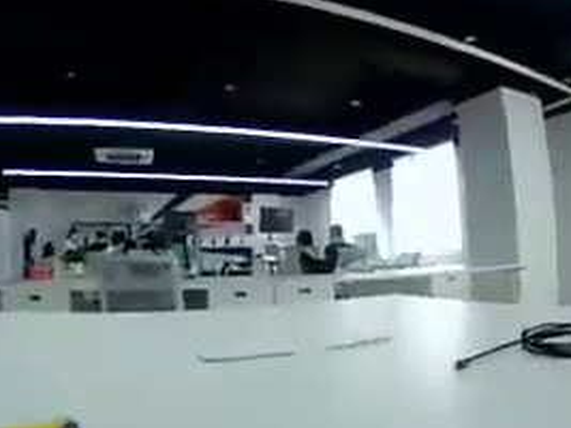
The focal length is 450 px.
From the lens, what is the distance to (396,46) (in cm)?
381.0

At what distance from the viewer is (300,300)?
2666 millimetres

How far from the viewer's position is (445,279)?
10.648 feet

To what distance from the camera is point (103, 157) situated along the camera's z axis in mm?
5798

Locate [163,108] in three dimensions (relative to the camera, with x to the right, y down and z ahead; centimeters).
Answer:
(-138.6, -118.0, 486.2)

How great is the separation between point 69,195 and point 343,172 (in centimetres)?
400.4

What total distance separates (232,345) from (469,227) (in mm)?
4616

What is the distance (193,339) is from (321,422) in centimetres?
45.2

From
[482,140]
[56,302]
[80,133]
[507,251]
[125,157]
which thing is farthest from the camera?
[125,157]

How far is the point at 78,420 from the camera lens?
1.071 feet

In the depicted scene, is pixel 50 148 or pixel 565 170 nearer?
pixel 565 170

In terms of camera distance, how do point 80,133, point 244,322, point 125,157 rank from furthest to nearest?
point 125,157 → point 80,133 → point 244,322

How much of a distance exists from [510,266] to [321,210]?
2.96 metres

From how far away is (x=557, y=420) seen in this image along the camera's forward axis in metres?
0.26

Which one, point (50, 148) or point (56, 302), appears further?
point (50, 148)

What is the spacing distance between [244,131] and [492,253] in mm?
3160

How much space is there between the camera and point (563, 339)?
51.5 cm

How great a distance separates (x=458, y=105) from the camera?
5010mm

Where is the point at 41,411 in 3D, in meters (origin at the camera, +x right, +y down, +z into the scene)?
(-0.224, 0.174, 0.335)

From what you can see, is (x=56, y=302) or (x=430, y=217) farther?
(x=430, y=217)

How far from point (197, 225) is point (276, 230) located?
119.2 centimetres

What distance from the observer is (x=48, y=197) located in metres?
6.05

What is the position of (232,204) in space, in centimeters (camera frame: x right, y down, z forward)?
(-74.5, -13.4, 625.7)
